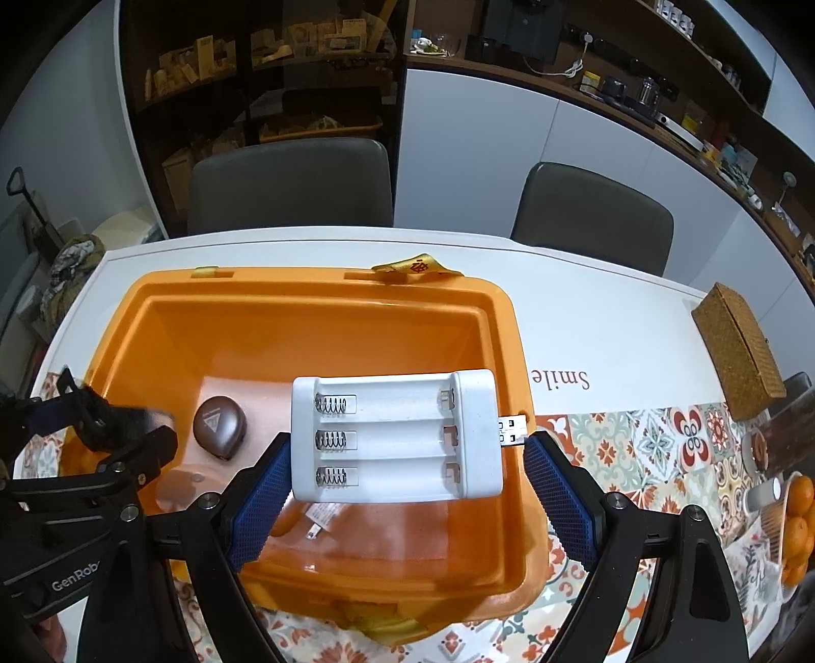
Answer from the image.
Operator: Is the white battery charger @ (395, 439) small enough across to fit a 1.4 inches opening?
Robot: no
Operator: The USB plug @ (512, 431) and the white table @ (586, 327): distance? No need to be exact.
Robot: 14 inches
Operator: Need to know the nearer one: the patterned tile mat @ (637, 449) or the white battery charger @ (395, 439).
Robot: the white battery charger
Operator: What is the depth value of the white table @ (586, 327)? No need to be exact.
Robot: 15 inches
